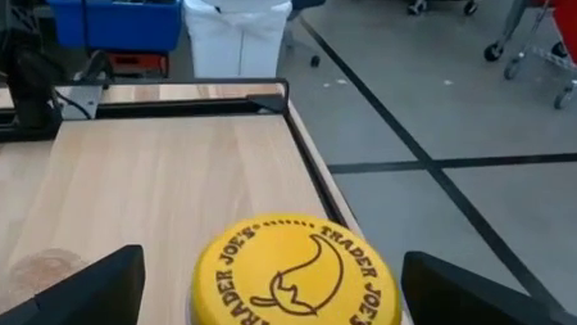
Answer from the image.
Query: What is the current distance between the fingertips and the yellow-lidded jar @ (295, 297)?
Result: 21 millimetres
